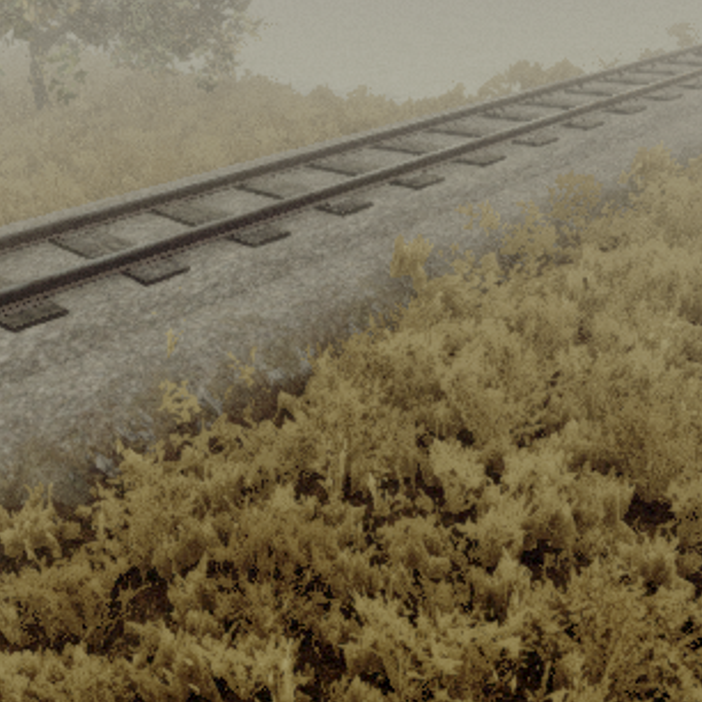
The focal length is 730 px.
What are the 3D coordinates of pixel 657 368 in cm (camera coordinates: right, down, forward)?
(245, 17, 629)

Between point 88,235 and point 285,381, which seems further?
point 88,235

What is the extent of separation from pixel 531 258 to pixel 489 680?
6078 mm

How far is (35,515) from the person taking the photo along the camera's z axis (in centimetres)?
456

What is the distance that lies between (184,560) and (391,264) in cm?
403

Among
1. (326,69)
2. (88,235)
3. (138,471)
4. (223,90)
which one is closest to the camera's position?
(138,471)

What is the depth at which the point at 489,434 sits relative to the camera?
18.7 ft

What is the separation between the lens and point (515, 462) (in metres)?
5.04

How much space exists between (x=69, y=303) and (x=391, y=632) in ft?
15.4

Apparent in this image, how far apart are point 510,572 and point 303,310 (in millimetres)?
3518

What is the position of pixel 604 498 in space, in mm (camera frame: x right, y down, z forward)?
(1629, 987, 4937)

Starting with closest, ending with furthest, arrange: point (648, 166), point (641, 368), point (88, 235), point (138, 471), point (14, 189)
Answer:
point (138, 471) → point (641, 368) → point (88, 235) → point (648, 166) → point (14, 189)

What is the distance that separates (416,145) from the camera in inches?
465

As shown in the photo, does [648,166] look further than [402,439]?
Yes

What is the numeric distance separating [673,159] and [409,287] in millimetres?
5308

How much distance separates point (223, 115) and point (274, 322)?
31.8ft

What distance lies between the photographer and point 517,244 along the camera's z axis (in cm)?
835

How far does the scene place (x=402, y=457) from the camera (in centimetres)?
546

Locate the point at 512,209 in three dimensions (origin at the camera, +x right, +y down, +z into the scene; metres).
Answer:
(1.95, -1.71, 9.59)

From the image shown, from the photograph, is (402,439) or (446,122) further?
(446,122)

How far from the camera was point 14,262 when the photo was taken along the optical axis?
7.81 m

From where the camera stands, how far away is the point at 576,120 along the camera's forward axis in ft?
42.5
